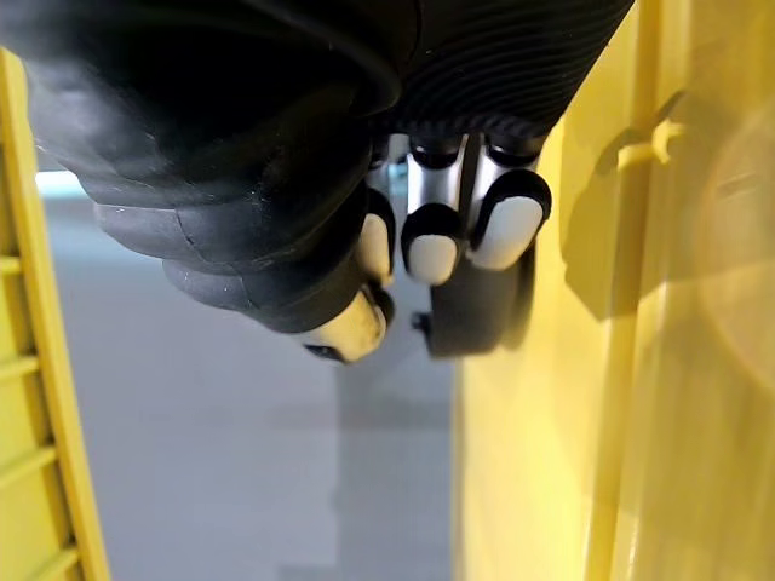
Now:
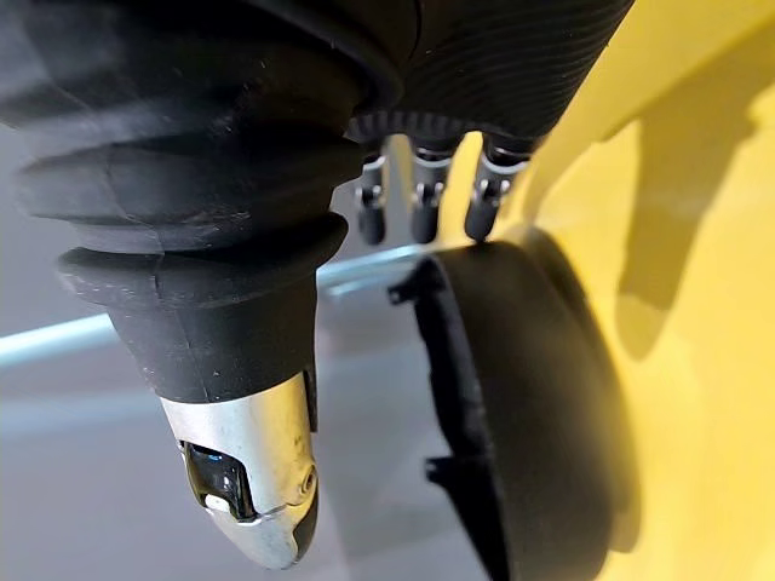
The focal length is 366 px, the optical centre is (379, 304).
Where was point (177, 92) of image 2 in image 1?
on the gripper
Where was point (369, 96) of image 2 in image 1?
on the gripper
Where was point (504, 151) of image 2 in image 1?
on the gripper
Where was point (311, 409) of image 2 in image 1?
on the gripper
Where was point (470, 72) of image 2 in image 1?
on the gripper
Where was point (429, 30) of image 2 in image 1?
on the gripper
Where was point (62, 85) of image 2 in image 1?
on the gripper
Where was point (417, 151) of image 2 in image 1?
on the gripper
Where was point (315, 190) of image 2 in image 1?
on the gripper
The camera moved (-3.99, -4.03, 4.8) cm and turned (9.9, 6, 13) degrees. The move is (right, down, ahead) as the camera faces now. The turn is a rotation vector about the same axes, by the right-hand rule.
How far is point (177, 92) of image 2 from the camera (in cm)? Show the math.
In image 1: it moves with the camera, so can't triangulate
Depth ≈ 4.4 cm
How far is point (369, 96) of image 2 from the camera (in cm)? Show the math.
In image 1: it moves with the camera, so can't triangulate
Depth ≈ 7.0 cm
